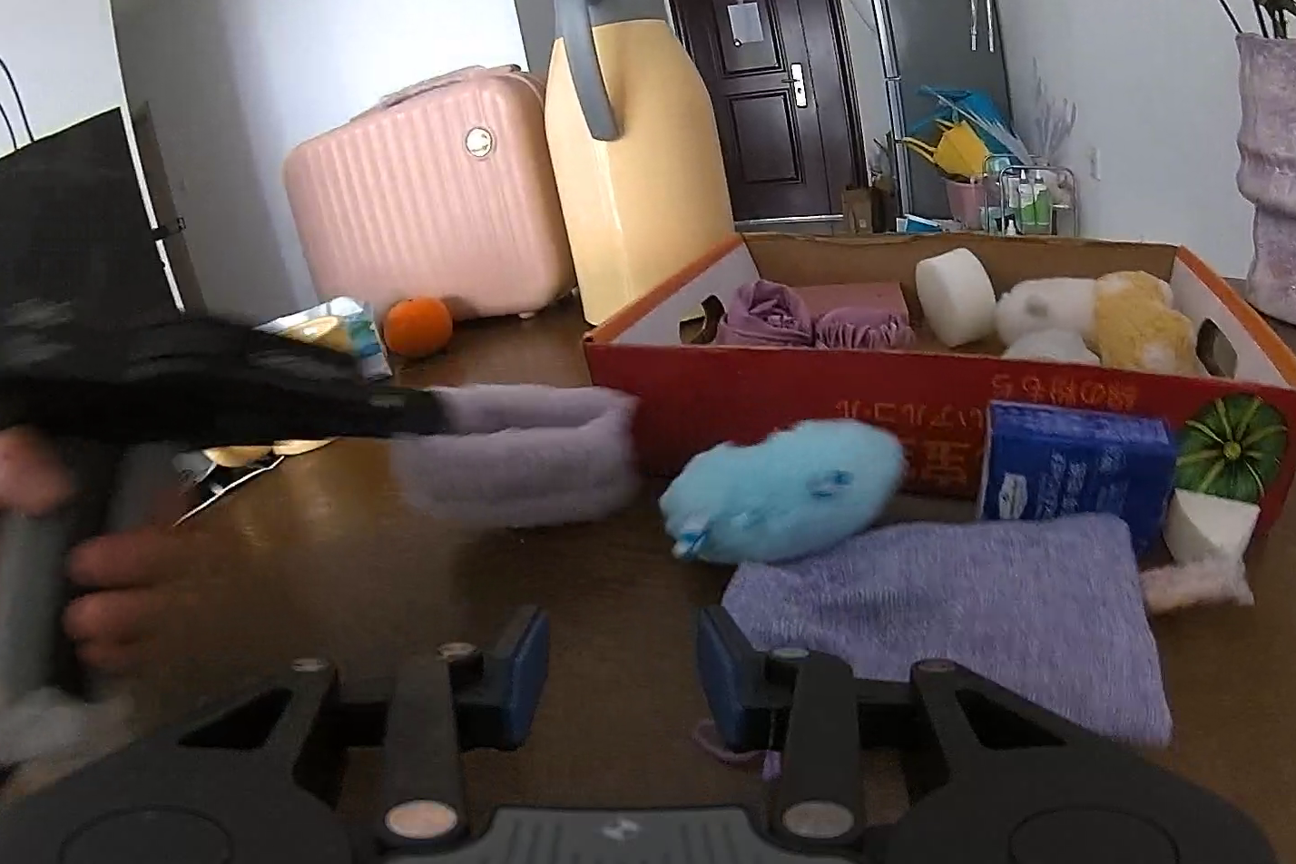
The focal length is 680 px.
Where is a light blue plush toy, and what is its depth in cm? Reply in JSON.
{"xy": [785, 497], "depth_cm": 20.6}
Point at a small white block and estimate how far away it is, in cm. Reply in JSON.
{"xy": [1203, 526], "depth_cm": 18.0}
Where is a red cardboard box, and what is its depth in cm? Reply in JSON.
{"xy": [704, 395], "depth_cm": 28.8}
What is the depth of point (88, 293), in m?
0.417
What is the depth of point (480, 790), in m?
0.187
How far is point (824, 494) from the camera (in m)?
0.206
